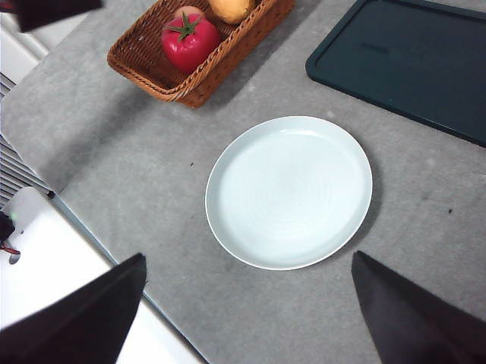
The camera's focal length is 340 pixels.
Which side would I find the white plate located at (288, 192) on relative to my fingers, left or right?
right
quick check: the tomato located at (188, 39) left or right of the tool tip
left
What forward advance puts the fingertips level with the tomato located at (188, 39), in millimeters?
411
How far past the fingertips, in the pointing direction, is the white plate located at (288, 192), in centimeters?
24.7
